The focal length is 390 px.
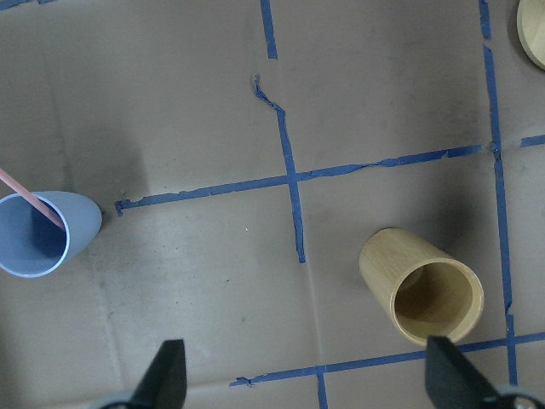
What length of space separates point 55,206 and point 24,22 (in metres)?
0.228

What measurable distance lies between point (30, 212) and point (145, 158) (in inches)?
5.05

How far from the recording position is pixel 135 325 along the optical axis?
0.477m

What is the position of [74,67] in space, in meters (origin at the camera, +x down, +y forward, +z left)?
(-0.149, 0.435, 0.225)

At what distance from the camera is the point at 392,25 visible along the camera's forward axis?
0.429m

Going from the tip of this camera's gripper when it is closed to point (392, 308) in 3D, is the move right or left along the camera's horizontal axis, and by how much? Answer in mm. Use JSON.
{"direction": "right", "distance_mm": 89}

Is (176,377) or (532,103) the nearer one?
(176,377)

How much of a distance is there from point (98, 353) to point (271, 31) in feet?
1.416

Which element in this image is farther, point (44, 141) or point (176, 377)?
point (44, 141)

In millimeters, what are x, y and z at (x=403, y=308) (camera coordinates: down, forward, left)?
(113, 417, -133)

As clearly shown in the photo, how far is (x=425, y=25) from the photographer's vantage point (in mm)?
428

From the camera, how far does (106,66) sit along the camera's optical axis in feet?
1.427

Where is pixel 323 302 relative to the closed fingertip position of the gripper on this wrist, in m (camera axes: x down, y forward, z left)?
(0.061, 0.312, -0.044)

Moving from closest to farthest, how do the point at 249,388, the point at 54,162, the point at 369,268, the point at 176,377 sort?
1. the point at 176,377
2. the point at 369,268
3. the point at 54,162
4. the point at 249,388

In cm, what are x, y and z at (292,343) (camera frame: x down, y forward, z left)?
(17.3, 47.9, -1.8)

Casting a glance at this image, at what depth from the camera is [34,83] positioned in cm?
43.8

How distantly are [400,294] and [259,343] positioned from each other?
179 mm

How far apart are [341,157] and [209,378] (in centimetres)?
31.4

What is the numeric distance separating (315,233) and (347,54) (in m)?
0.204

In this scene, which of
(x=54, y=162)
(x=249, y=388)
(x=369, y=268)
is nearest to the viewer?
(x=369, y=268)

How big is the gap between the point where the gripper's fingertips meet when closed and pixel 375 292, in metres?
0.261

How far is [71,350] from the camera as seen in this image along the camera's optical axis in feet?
1.581

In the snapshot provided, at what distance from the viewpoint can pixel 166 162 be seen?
17.70 inches

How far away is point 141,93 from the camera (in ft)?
1.440

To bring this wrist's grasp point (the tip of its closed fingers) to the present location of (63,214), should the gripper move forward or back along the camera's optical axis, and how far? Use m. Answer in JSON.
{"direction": "forward", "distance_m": 0.197}

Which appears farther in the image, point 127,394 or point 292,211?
point 127,394

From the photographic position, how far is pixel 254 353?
48.1 cm
